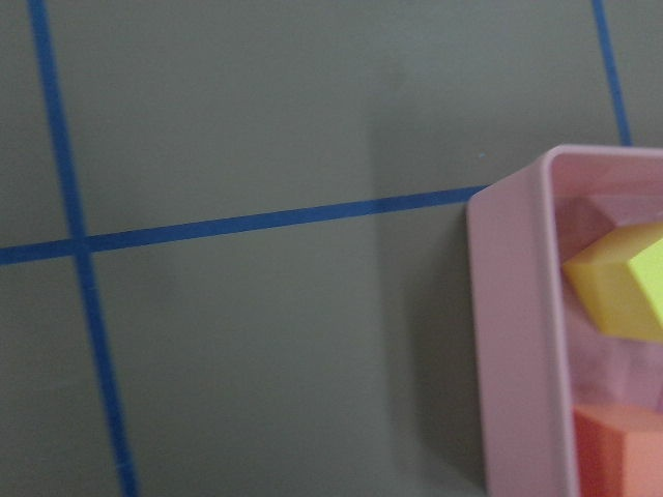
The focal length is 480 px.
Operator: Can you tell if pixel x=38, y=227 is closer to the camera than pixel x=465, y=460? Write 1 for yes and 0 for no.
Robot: 1
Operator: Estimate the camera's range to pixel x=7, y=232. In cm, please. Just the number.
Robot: 28.4
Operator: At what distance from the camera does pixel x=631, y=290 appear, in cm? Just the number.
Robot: 30.7
